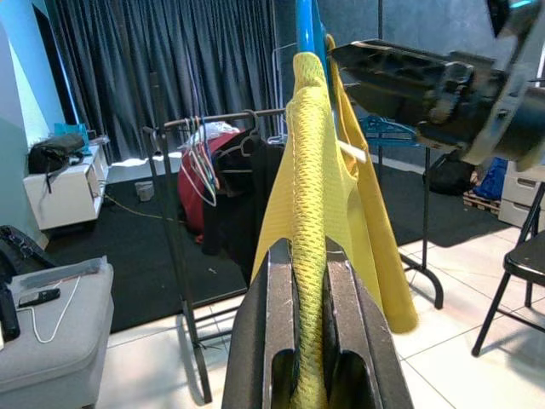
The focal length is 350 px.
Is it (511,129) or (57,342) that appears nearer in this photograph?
(511,129)

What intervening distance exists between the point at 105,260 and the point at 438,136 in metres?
1.295

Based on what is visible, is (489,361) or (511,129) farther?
(489,361)

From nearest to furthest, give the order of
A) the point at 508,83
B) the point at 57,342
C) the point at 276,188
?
the point at 276,188
the point at 508,83
the point at 57,342

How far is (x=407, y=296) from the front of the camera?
0.746 feet

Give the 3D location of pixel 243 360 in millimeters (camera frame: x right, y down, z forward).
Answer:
(-6, 29, 64)

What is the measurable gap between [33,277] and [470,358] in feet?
4.756

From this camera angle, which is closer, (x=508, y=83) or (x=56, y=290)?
(x=508, y=83)

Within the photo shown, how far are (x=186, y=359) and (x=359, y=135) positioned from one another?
3.930 feet

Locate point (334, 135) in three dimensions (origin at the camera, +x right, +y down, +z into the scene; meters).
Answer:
(0.020, -0.023, 0.118)

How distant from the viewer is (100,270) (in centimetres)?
120.8

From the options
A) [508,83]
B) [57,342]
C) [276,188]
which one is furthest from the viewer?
[57,342]

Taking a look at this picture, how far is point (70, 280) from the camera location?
1.142 metres

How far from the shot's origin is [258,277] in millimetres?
81

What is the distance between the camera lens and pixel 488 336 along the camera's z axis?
3.796ft

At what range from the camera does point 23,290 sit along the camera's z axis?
1079 millimetres

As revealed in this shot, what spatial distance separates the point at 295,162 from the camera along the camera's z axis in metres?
0.104

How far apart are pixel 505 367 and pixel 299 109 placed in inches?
50.39

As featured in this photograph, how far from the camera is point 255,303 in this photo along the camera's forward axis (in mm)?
75

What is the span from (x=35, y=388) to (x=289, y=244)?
110.9 centimetres

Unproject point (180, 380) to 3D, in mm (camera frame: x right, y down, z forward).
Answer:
(-311, 584, 1129)

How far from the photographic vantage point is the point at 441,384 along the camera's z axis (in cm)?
101.1

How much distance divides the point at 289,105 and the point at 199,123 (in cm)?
89.7
